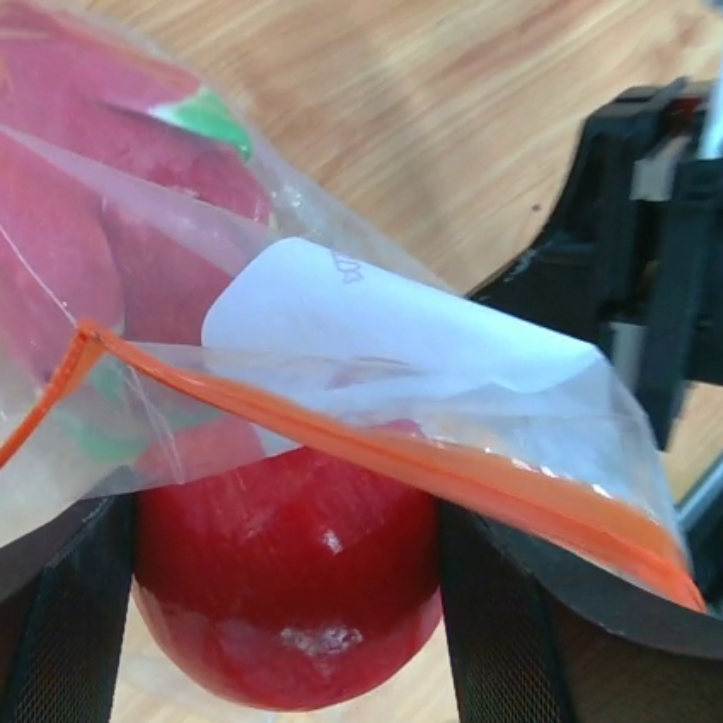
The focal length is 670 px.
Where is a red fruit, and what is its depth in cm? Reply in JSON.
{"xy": [289, 566], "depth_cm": 11.8}
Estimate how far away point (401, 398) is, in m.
0.115
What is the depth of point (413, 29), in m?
0.294
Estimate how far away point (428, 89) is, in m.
0.298
